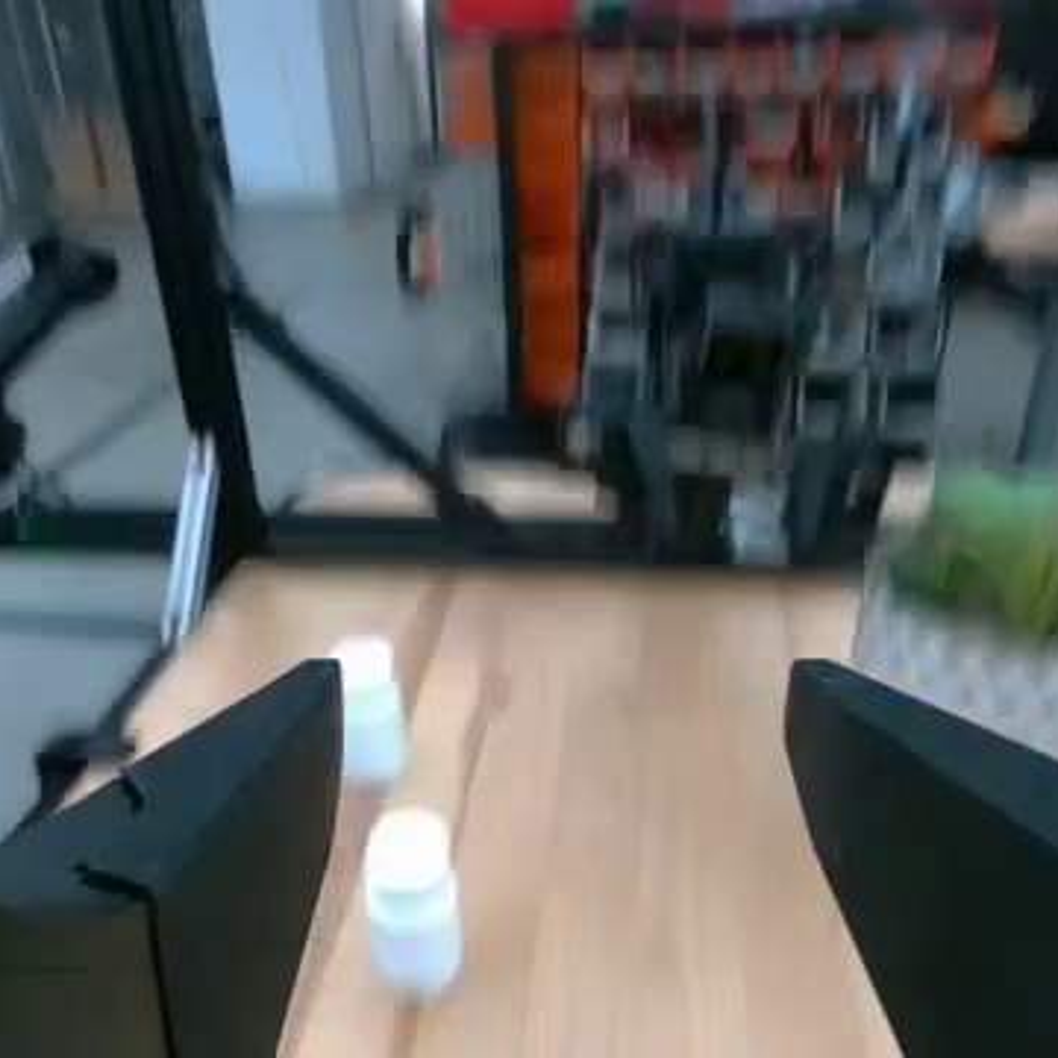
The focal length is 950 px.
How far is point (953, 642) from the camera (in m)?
0.43
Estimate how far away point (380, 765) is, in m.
0.54
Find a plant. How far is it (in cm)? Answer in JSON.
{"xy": [1015, 559], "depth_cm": 42.0}
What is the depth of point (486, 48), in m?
2.23
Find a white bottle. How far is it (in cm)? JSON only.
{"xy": [409, 880], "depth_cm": 39.3}
